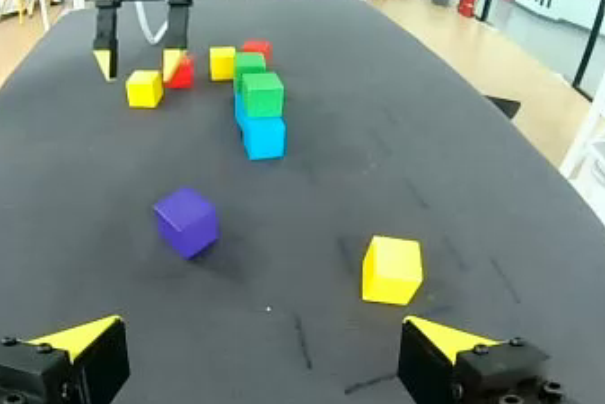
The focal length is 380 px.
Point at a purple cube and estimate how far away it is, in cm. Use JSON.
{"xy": [187, 219], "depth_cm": 22.7}
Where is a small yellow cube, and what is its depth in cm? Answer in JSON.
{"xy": [219, 54], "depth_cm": 42.2}
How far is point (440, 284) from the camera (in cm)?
23.4
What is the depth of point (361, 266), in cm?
24.4
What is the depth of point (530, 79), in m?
2.430
